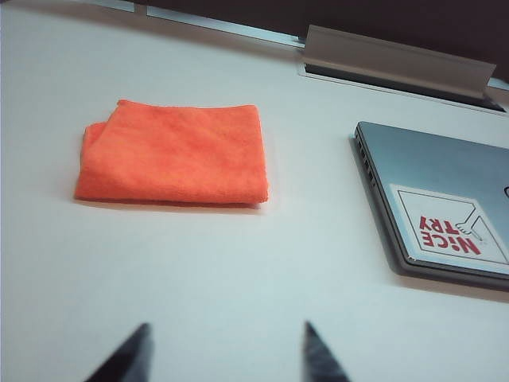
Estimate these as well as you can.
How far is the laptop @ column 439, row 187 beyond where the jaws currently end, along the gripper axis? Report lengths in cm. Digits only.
25.9
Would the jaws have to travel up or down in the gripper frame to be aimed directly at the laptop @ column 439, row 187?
down
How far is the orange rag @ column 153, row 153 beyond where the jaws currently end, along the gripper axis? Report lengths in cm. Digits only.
24.0
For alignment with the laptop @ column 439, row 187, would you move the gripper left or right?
right
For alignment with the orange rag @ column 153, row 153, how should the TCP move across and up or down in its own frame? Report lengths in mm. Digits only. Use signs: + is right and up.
(-92, -50)
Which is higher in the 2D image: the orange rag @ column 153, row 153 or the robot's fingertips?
the orange rag @ column 153, row 153
